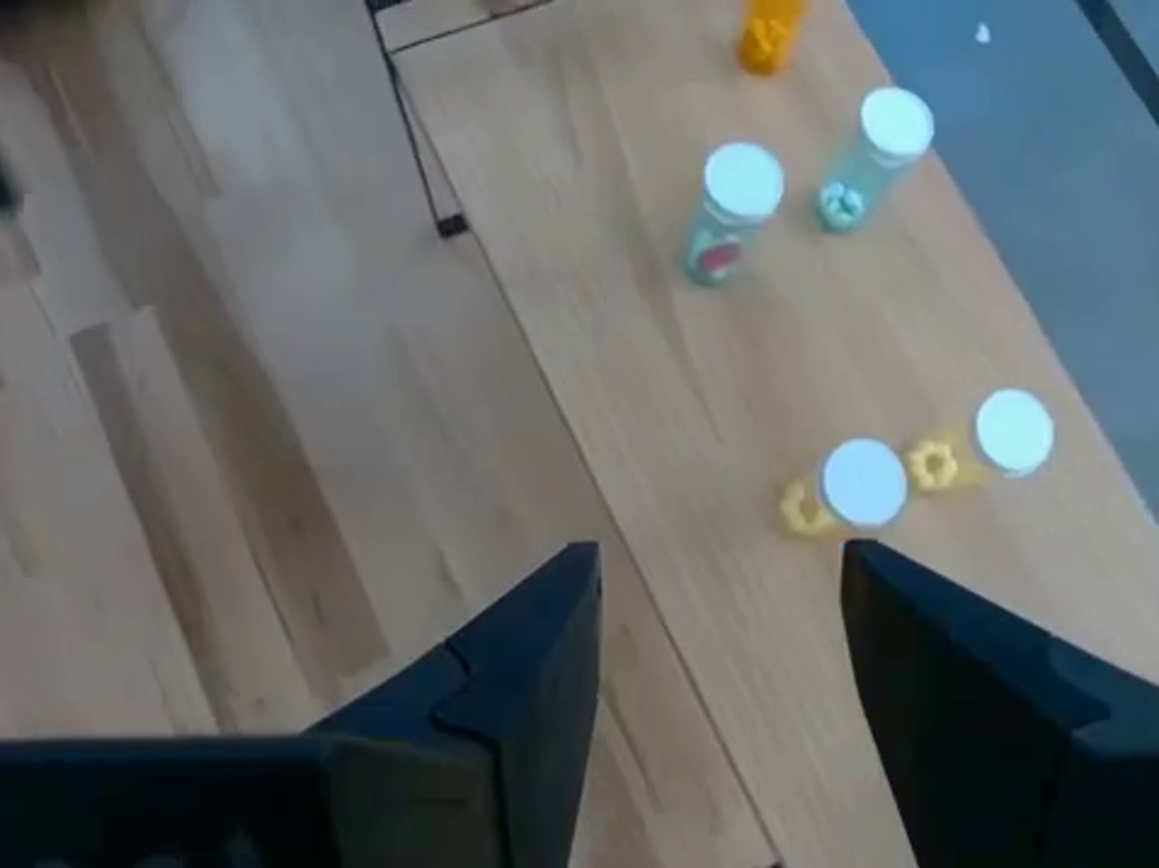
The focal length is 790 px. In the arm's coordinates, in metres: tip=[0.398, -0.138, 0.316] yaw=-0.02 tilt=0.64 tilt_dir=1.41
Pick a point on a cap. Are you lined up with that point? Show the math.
Cap: at (864, 469)
Going straight down, the gripper lands at: (618, 634)
Error right in the image ≈ 0.064 m
Error up in the image ≈ 0.043 m
Image right, in the arm's axes = (cos(yaw), sin(yaw)) = (cos(-0.02), sin(-0.02)) = (1.000, -0.020)
Image up, in the arm's axes = (-sin(yaw), cos(yaw)) = (0.020, 1.000)
Move = error right × image right + error up × image up = 0.064 × (1.000, -0.020) + 0.043 × (0.020, 1.000) = (0.065, 0.042) m
Target = tip + move = (0.398, -0.138) + (0.065, 0.042) = (0.463, -0.096) m
Distance to move = √(0.065² + 0.042²) = 0.077 m
Lined up (within 0.02 m)? 0.077 ≥ 0.02, so no
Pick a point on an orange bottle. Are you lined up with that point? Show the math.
Orange bottle: at (760, 47)
Going straight down, the gripper lands at: (618, 634)
Error right in the image ≈ 0.045 m
Error up in the image ≈ 0.231 m
Image right, in the arm's axes = (cos(yaw), sin(yaw)) = (cos(-0.02), sin(-0.02)) = (1.000, -0.020)
Image up, in the arm's axes = (-sin(yaw), cos(yaw)) = (0.020, 1.000)
Move = error right × image right + error up × image up = 0.045 × (1.000, -0.020) + 0.231 × (0.020, 1.000) = (0.050, 0.230) m
Target = tip + move = (0.398, -0.138) + (0.050, 0.230) = (0.448, 0.092) m
Distance to move = √(0.050² + 0.230²) = 0.235 m
Lined up (within 0.02 m)? 0.235 ≥ 0.02, so no
